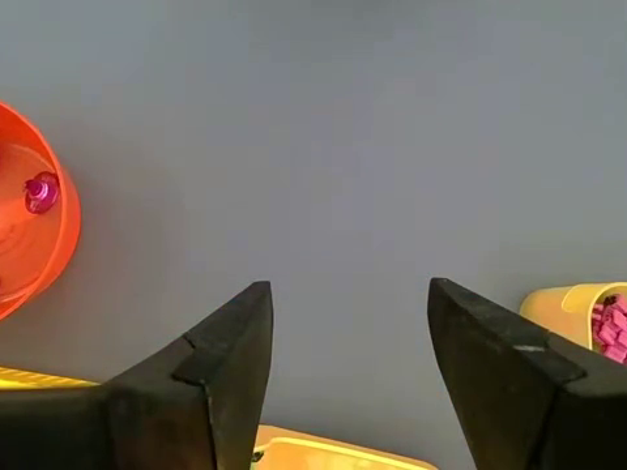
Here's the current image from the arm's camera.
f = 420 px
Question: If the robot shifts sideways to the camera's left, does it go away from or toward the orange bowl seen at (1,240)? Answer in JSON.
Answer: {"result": "toward"}

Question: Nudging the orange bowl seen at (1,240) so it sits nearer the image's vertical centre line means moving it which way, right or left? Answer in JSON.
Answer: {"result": "right"}

